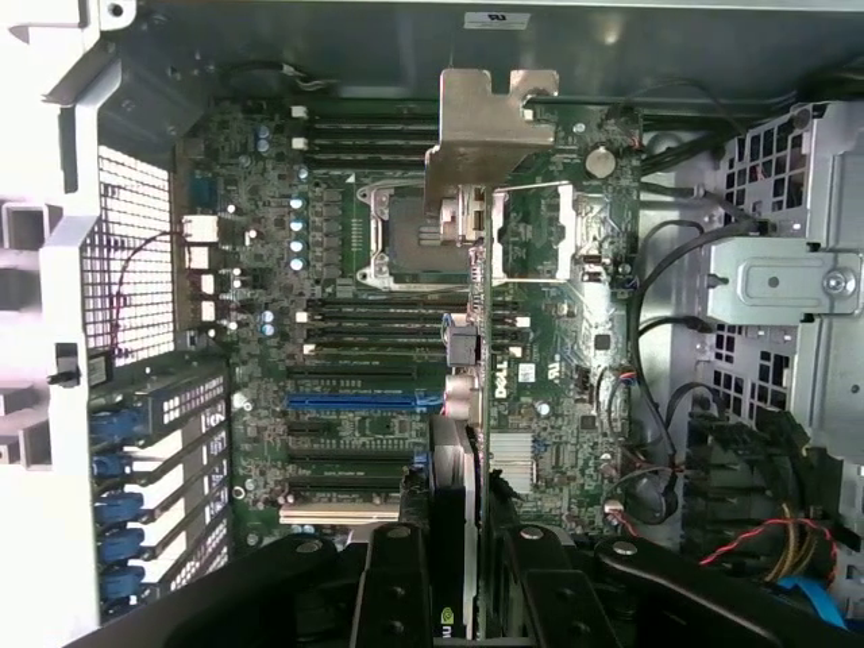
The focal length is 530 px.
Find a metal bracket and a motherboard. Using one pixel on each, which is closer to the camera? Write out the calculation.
Metal bracket: at (772, 282), depth ~ 29.0 cm
Motherboard: at (338, 290), depth ~ 36.9 cm
Depths: 29.0 < 36.9
Answer: metal bracket
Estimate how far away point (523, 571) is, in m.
0.090
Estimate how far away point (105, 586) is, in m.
0.256
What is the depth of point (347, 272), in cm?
36.7
